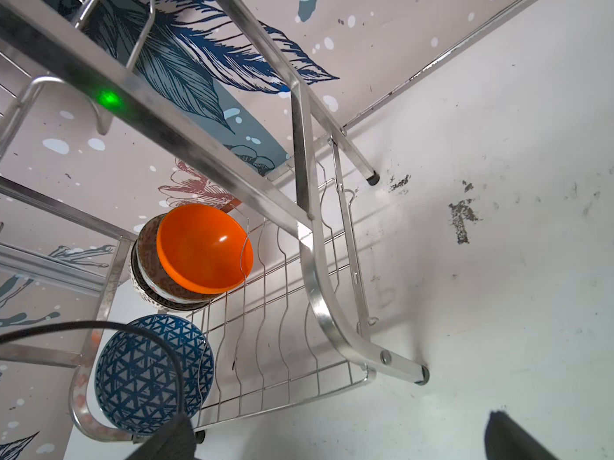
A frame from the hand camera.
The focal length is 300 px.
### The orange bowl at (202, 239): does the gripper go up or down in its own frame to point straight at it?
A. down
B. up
A.

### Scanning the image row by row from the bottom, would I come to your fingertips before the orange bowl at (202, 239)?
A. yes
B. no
A.

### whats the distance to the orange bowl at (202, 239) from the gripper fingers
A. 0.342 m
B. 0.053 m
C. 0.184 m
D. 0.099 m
A.

